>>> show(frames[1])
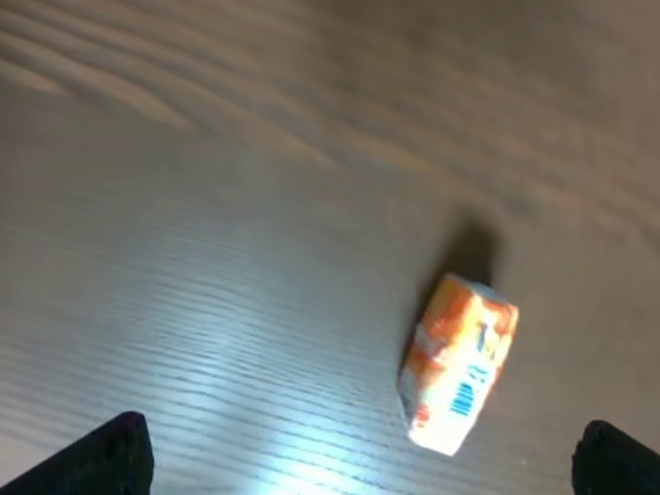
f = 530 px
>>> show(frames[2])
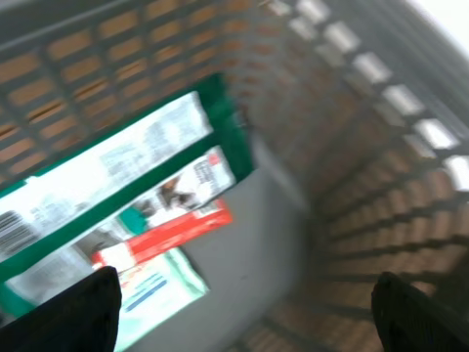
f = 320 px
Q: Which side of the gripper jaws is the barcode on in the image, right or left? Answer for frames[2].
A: Left
